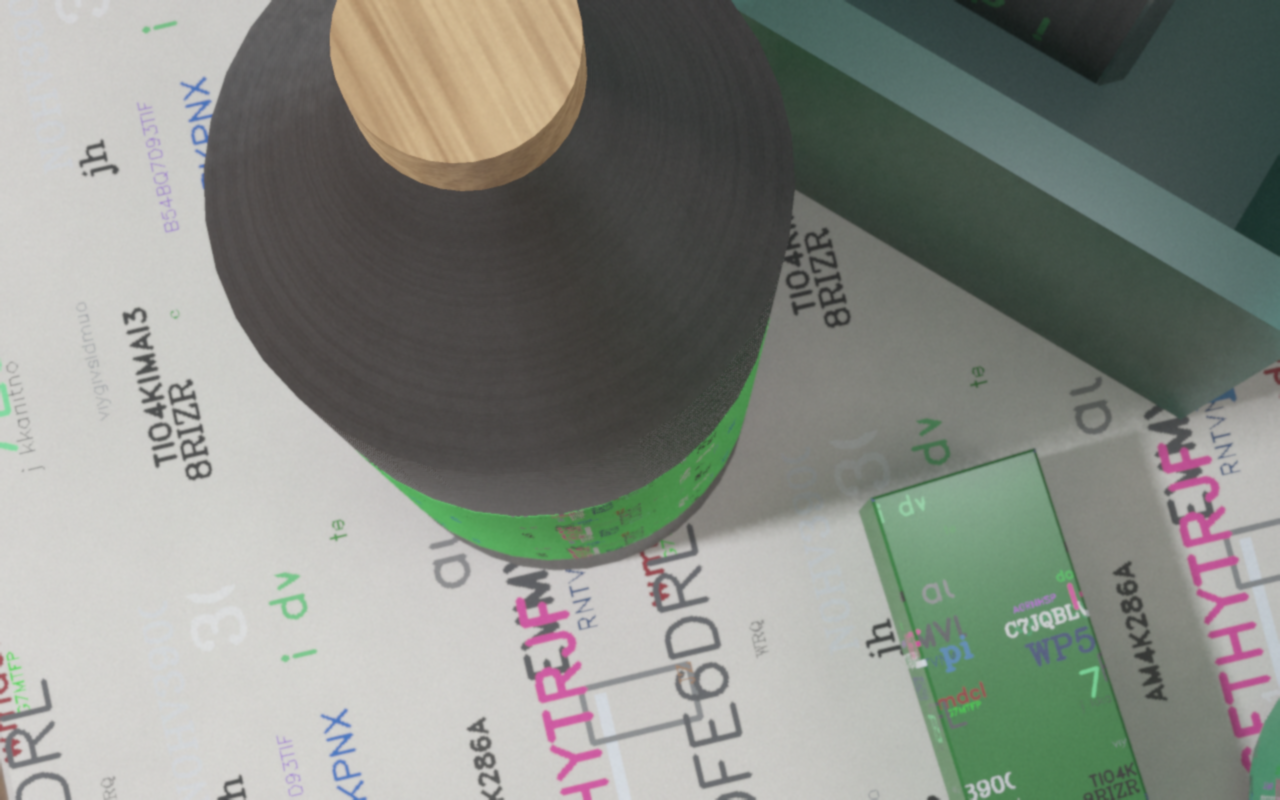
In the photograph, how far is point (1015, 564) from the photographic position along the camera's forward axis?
573 mm

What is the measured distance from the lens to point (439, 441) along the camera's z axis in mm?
374

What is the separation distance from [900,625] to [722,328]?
23.1cm

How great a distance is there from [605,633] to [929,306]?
10.9 centimetres

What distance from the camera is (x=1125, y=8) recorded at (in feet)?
1.84

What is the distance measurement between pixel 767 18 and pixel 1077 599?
0.15 meters

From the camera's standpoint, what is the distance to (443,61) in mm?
307

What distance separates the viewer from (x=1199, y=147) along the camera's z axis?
61.9 cm

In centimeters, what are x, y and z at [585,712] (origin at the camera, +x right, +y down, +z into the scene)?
(-1.3, 7.3, 60.6)

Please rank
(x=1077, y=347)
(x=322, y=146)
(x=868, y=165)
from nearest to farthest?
1. (x=322, y=146)
2. (x=868, y=165)
3. (x=1077, y=347)

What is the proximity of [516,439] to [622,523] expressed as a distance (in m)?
0.14

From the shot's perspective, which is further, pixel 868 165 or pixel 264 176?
pixel 868 165

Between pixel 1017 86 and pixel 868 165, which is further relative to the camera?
pixel 1017 86

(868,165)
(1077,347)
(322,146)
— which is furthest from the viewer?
(1077,347)

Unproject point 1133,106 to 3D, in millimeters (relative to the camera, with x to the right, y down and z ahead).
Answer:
(118, -70, 620)

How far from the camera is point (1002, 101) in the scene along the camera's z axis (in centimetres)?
50.1

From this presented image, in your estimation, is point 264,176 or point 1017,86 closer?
point 264,176

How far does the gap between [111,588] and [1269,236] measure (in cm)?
27.7

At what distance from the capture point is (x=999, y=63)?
0.62 meters

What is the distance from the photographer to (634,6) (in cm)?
35.5

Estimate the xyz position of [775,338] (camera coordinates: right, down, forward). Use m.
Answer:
(0.032, -0.015, 0.617)

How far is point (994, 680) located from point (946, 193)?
0.357ft

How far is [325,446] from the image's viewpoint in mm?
615
